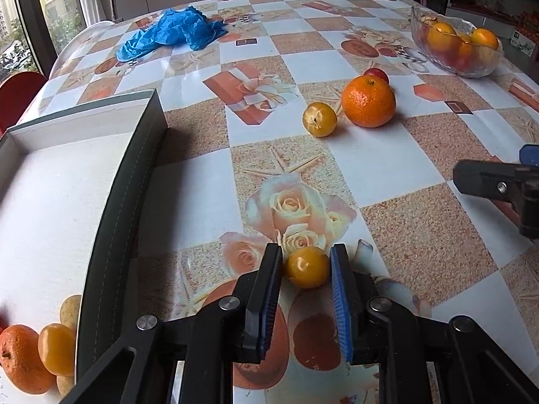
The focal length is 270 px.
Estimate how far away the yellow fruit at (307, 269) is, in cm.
11.9
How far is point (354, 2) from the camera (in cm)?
44.6
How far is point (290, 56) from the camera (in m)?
0.267
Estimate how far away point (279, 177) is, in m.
0.162
